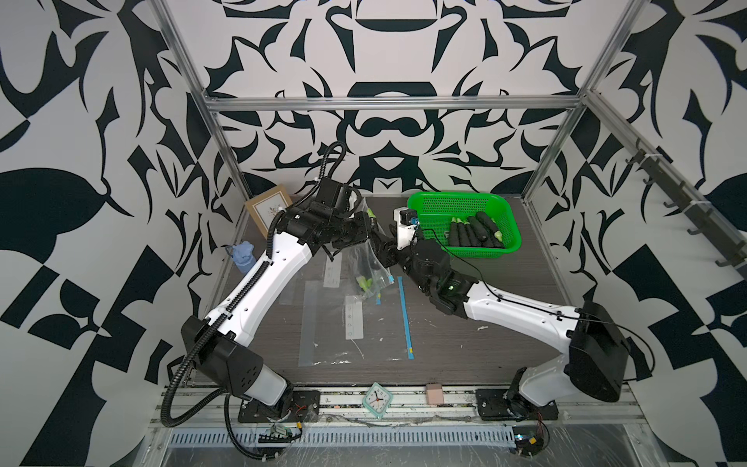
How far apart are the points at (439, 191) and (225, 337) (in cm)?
102.8
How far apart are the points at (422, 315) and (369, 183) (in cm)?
58.1
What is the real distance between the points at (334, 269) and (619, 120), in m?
0.932
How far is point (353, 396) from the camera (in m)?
0.777
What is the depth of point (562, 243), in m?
1.057
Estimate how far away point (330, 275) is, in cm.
100.1
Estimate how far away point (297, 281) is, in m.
0.985
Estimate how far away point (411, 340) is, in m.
0.860
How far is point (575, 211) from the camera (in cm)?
98.3
